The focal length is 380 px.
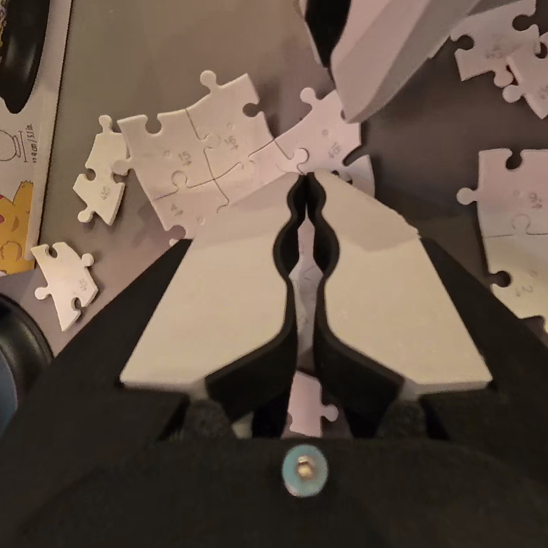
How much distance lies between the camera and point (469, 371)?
66 mm

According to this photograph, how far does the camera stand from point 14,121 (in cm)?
15.6

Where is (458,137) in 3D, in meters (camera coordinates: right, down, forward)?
(0.065, -0.048, 0.121)

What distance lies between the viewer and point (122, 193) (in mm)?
169

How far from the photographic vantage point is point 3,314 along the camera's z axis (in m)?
0.20

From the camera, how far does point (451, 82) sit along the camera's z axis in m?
0.12

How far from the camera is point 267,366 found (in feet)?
0.24

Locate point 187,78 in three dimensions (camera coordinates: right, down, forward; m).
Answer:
(-0.035, -0.082, 0.149)

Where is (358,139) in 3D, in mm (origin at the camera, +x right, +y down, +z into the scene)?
(32, -50, 130)

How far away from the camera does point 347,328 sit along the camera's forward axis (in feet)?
0.24

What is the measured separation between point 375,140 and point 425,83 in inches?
1.05

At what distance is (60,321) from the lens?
0.19 metres

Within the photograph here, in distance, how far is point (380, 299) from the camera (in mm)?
78
